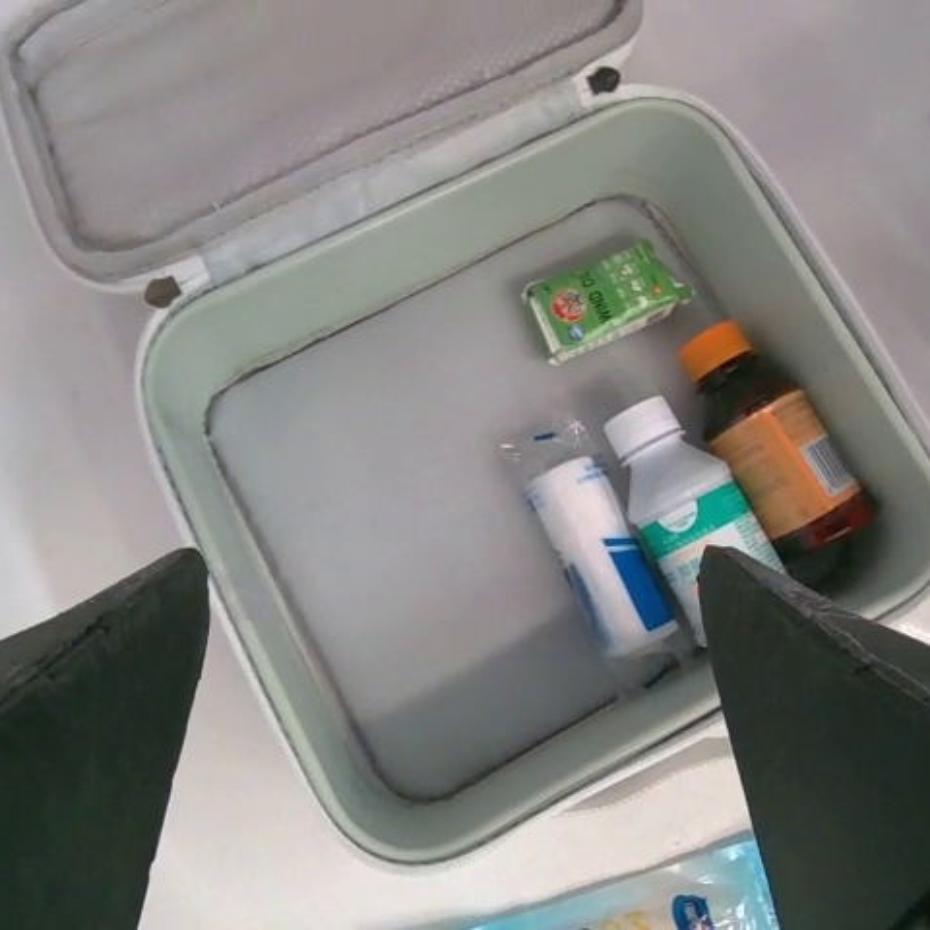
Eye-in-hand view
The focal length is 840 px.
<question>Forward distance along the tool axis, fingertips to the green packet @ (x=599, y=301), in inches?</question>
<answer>8.2in.</answer>
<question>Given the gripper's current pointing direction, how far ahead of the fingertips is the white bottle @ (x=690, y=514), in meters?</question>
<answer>0.112m.</answer>
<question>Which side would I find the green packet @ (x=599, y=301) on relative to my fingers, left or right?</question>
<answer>Right.</answer>
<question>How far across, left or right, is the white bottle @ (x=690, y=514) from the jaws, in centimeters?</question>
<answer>9.0cm right.</answer>
